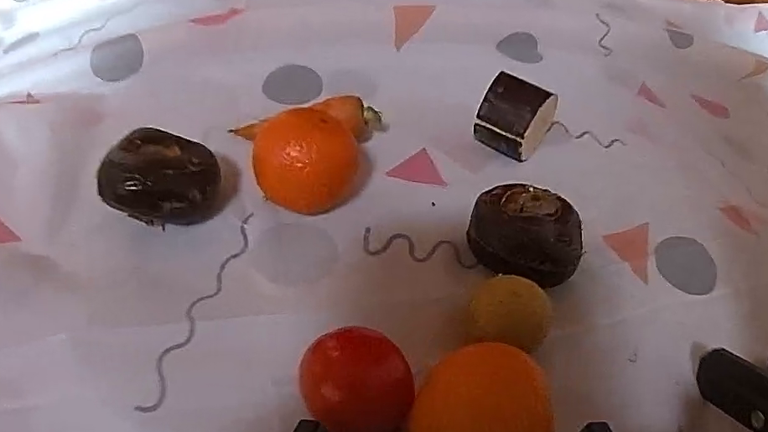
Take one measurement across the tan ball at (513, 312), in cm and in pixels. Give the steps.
Real size ~ 2.5 cm
Edge pixels: (469, 303), (551, 320)
Size in pixels = sqrt((551 - 469)**2 + (320 - 303)**2) = 84 px
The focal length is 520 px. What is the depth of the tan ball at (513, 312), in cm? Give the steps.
Depth = focal length * real size / size in pixels = 520 * 2.5 / 84 = 15.5 cm
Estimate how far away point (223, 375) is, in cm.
13.4
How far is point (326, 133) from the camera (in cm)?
16.8
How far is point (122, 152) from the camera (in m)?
0.148
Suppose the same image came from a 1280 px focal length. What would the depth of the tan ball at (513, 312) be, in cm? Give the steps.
Depth = focal length * real size / size in pixels = 1280 * 2.5 / 84 = 38.1 cm
